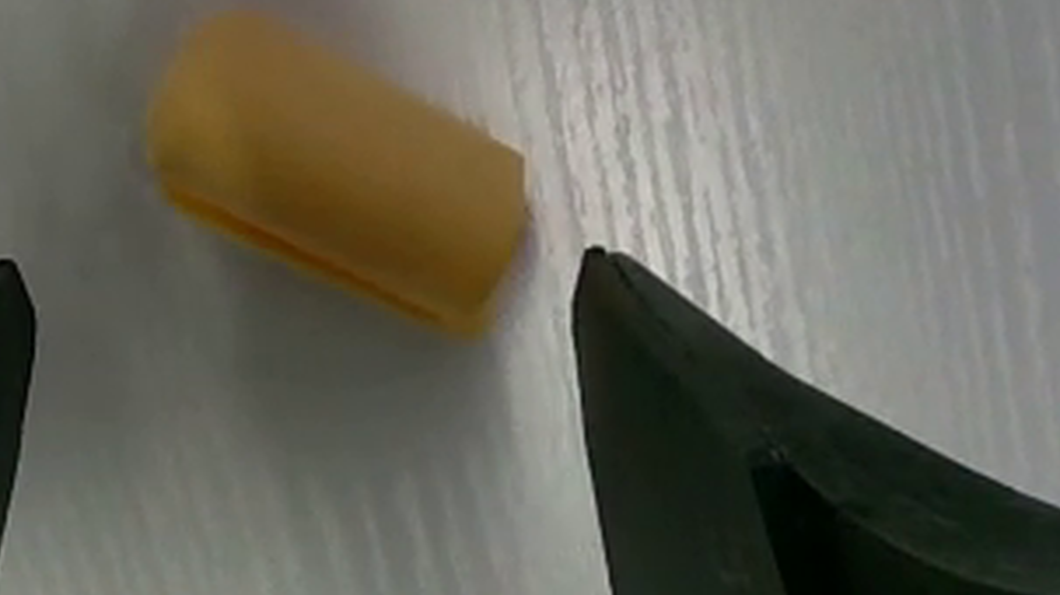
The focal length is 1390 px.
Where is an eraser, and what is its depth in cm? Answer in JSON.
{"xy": [285, 145], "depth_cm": 14.4}
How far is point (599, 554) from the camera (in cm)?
17.1
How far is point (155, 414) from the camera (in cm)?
16.3
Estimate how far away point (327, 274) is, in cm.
15.3
